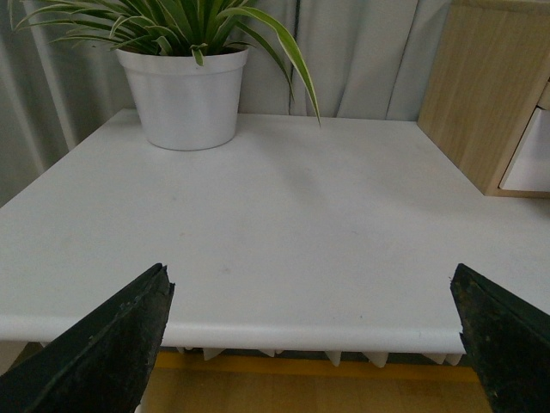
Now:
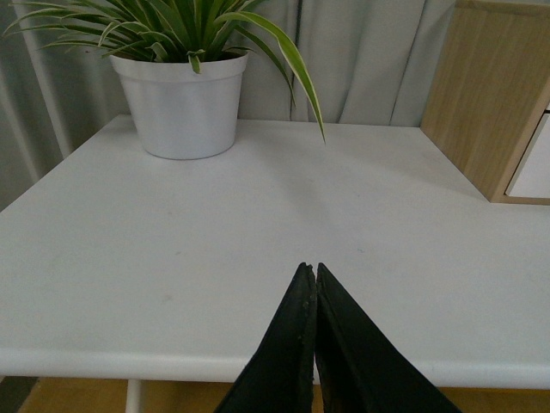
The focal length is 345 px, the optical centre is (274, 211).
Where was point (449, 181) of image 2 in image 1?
[442, 171]
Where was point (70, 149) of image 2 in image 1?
[76, 141]
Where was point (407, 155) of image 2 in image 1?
[402, 147]
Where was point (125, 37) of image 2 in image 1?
[131, 32]
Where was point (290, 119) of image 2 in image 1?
[289, 113]
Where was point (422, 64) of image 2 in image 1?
[417, 60]
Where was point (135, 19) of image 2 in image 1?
[140, 14]
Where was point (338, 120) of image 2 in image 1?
[335, 115]
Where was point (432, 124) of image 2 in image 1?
[426, 118]
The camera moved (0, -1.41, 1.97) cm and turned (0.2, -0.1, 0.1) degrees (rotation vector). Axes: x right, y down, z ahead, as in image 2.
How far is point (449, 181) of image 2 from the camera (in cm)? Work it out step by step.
In image 1: (442, 171)
Lens distortion: small
Corrected for the turn = (442, 171) rotated by (-0.2, 0.1, -0.1) degrees = (443, 172)
Parallax in y = 172 − 181 = -9 px, too small to triangulate
Depth by eye ≈ 47.2 cm
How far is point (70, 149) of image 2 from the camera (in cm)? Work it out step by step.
In image 1: (76, 141)
Lens distortion: small
Corrected for the turn = (76, 141) rotated by (-0.2, 0.1, -0.1) degrees = (77, 143)
Parallax in x = 77 − 70 = 7 px, too small to triangulate
Depth by eye ≈ 58.4 cm
